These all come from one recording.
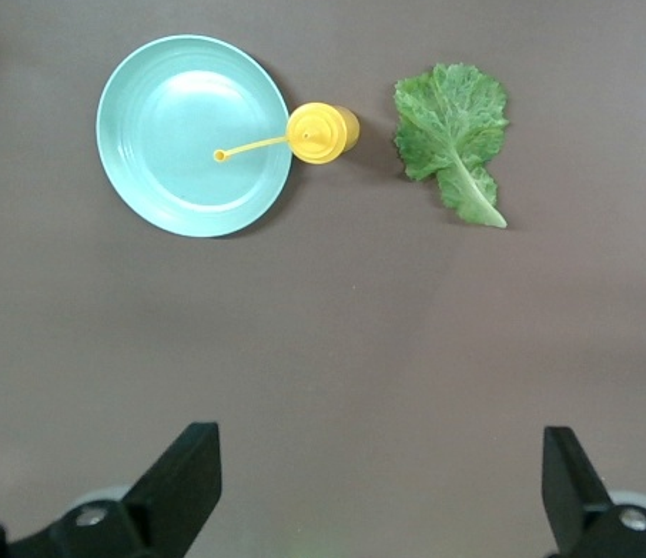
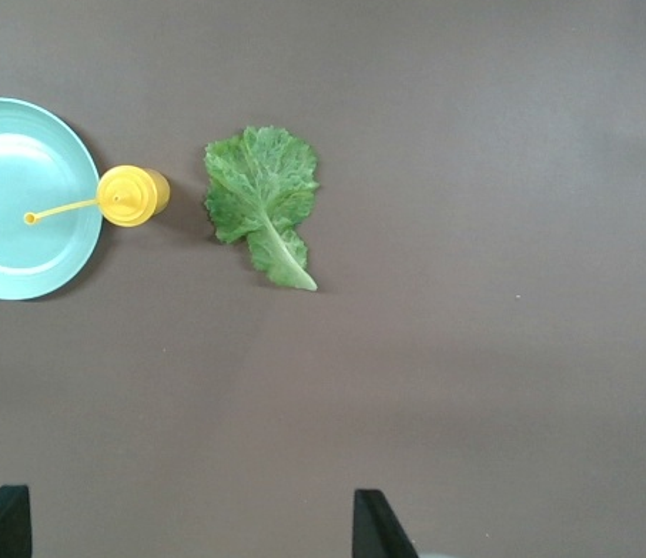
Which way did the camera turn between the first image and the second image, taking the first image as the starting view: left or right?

right

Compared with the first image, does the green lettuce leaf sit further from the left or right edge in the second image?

right

